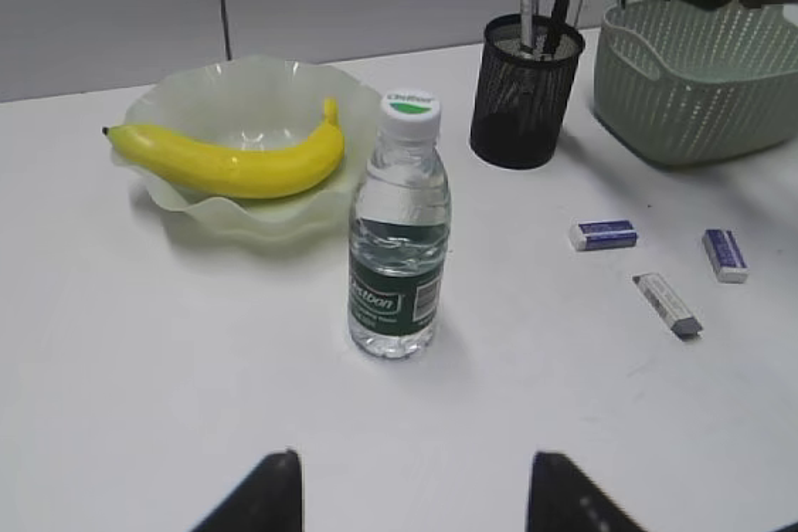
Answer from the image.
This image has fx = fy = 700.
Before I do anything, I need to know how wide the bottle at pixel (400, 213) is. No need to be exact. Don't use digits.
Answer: Two inches
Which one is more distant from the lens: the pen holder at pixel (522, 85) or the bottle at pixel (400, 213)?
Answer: The pen holder
